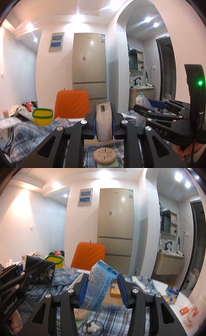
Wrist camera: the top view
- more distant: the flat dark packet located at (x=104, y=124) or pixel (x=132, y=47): pixel (x=132, y=47)
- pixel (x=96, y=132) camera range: 0.080m
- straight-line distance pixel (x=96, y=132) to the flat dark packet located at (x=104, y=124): 0.014m
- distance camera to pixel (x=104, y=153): 0.203m
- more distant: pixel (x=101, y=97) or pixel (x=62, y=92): pixel (x=101, y=97)
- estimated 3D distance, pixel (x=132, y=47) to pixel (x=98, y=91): 1.636m
